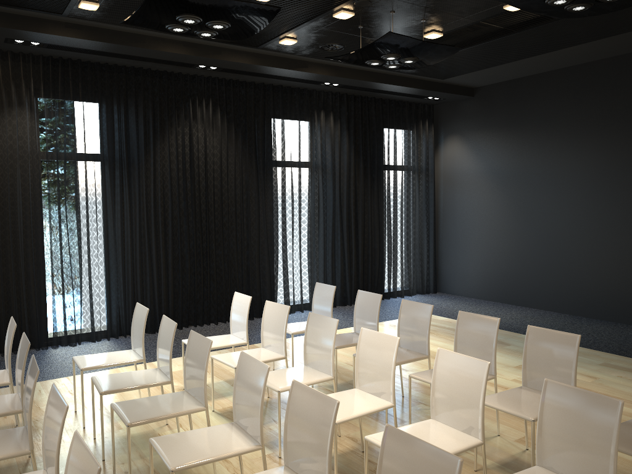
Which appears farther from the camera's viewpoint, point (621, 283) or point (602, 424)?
point (621, 283)

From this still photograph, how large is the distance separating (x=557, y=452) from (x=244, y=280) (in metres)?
5.81

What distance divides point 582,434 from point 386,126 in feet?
24.6

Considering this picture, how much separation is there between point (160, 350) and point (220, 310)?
3692mm

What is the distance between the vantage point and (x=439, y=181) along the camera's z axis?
33.6ft

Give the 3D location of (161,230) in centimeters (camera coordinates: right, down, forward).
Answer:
(-203, -9, 719)

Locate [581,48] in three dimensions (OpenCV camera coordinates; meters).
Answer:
(3.44, -2.44, 7.08)

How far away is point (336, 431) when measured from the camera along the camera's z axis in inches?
123

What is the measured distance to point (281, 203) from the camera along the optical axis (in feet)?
26.9

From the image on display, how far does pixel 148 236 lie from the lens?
7.10 m

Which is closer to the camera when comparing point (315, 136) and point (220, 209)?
point (220, 209)

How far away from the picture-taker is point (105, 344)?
22.4ft

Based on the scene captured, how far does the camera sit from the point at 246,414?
118 inches

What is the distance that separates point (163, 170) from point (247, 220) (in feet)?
4.52

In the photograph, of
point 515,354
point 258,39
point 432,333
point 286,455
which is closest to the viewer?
point 286,455

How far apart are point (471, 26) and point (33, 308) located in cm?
599

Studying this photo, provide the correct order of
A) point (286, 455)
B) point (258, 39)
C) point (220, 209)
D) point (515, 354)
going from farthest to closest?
point (220, 209), point (258, 39), point (515, 354), point (286, 455)

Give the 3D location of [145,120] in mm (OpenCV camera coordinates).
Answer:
(-2222, -1529, 7153)

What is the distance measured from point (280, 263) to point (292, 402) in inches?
227

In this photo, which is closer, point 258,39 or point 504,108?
point 258,39

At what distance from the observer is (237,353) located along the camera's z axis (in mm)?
4582

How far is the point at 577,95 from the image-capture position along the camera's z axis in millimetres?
7940

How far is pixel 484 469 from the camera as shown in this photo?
114 inches
